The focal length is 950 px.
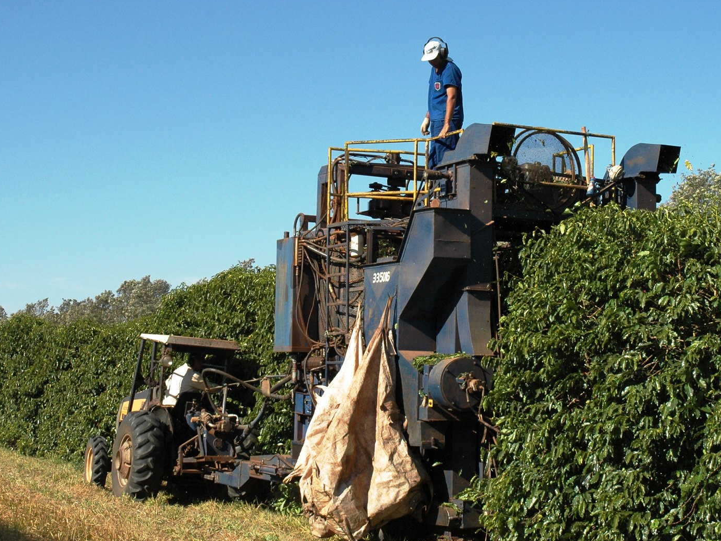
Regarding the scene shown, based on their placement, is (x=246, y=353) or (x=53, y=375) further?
(x=53, y=375)

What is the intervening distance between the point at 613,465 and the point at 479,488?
5.06 ft

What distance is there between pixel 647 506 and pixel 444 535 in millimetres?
2315

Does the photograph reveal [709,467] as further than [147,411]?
No

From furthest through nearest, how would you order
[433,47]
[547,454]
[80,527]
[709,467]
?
[433,47], [80,527], [547,454], [709,467]

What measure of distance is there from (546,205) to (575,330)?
227 cm

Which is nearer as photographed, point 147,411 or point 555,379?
point 555,379

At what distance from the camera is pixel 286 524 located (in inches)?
399

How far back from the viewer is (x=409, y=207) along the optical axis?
34.5 feet

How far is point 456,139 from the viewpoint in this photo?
9647 millimetres

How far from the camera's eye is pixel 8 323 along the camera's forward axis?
21.9 meters

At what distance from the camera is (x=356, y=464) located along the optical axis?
27.3 ft

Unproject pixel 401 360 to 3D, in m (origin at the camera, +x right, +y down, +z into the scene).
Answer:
(0.37, 0.81, 8.53)

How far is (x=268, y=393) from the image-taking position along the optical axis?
11.3 m

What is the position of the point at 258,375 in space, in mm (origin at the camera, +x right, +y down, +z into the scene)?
(-1366, 1406, 12803)

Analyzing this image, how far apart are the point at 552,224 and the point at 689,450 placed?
10.3 feet

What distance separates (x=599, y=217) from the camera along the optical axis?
23.6 feet

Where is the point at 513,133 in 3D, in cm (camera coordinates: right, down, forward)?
(138, -124, 855)

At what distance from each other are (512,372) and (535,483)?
2.86 ft

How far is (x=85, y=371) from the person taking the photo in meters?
17.6

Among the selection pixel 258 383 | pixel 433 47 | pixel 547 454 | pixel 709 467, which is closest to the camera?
pixel 709 467

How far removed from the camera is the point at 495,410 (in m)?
7.66

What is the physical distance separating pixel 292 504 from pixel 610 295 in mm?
5510
